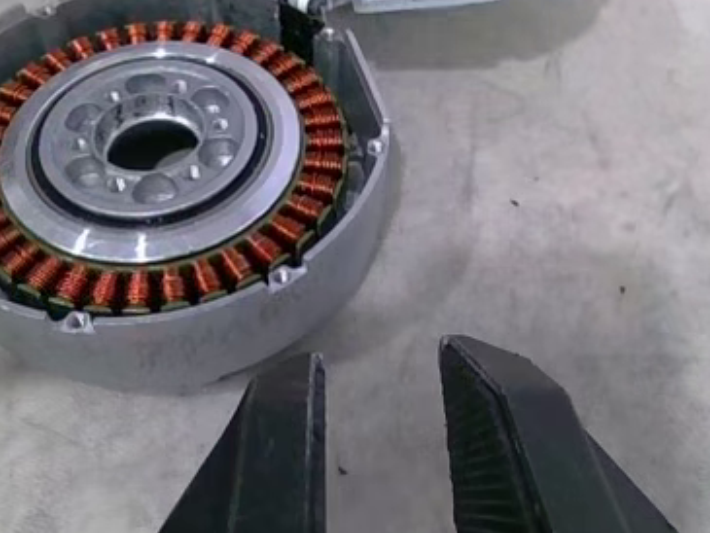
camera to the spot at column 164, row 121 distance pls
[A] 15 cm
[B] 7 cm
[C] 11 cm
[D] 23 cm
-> A
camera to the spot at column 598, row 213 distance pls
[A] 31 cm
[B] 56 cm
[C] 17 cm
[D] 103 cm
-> C
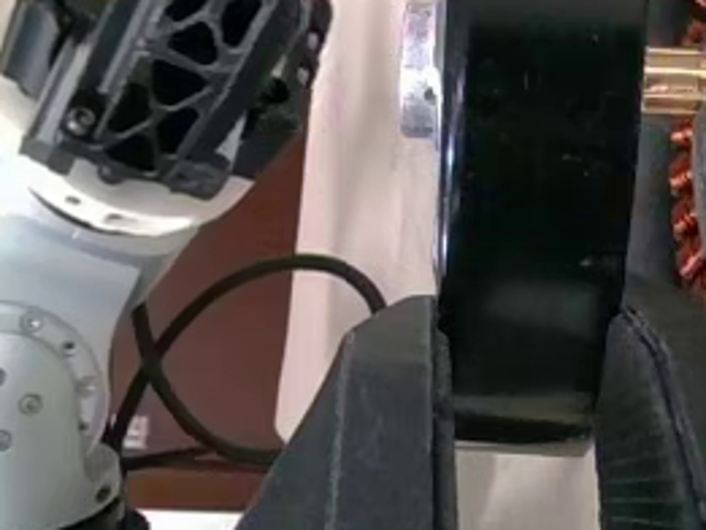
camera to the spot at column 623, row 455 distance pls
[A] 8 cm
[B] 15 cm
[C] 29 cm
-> A
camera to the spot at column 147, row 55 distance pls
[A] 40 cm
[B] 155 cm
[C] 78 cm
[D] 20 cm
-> D
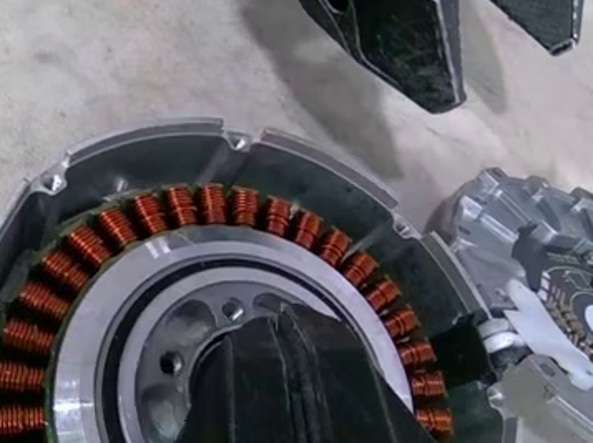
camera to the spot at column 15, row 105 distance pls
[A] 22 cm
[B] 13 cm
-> B
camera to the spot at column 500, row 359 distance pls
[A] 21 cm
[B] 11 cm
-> B
